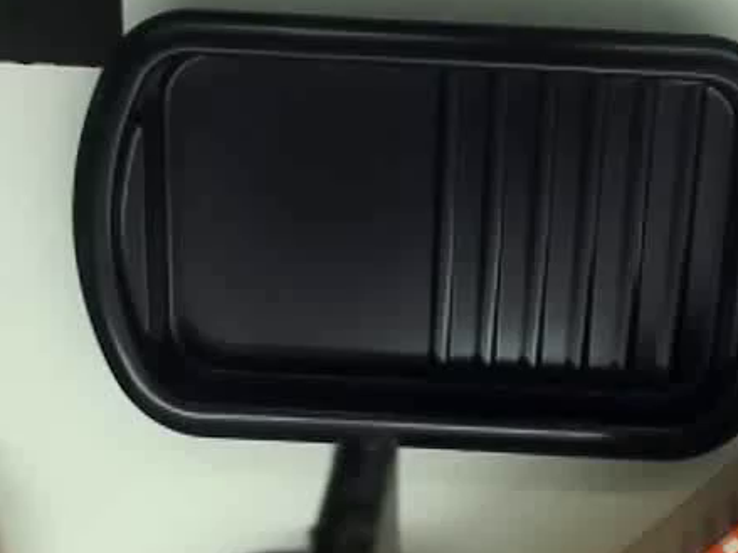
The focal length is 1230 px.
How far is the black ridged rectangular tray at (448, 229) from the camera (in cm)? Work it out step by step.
Physical size: about 15.1 cm
Edges: (430, 444), (452, 26)
Size in the image = sqrt((452 - 430)^2 + (444 - 26)^2) = 419 px
Distance from the camera = focal length * physical size / size in the image = 1230 * 15.1 / 419 = 44.3 cm
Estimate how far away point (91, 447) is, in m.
0.485
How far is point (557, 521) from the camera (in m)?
0.489
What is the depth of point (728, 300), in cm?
45.1
